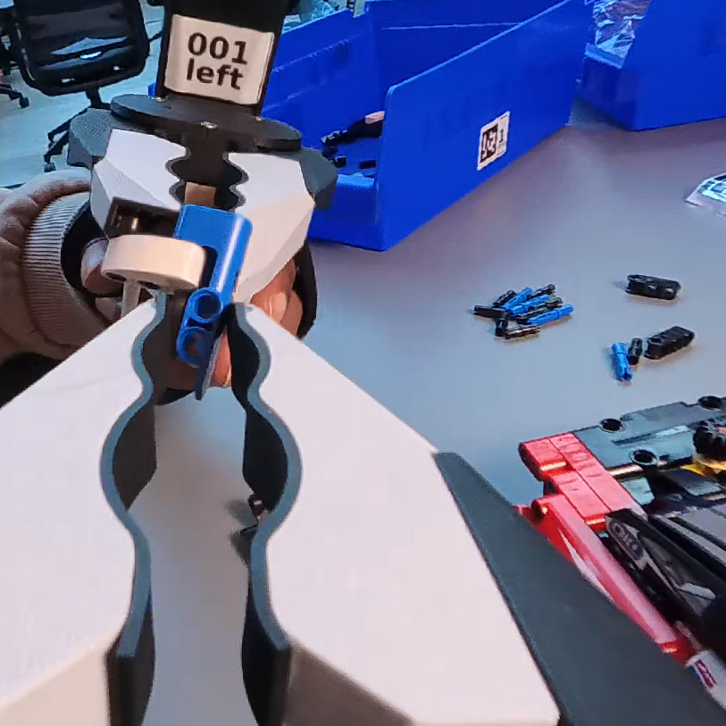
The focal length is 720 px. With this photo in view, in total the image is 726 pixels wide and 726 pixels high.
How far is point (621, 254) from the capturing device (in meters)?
0.45

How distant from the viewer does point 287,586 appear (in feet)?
0.25

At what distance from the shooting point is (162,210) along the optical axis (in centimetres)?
17.1

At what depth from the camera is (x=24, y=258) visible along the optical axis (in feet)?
1.12

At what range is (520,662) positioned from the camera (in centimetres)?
7.3

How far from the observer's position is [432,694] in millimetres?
68

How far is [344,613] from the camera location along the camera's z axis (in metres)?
0.07
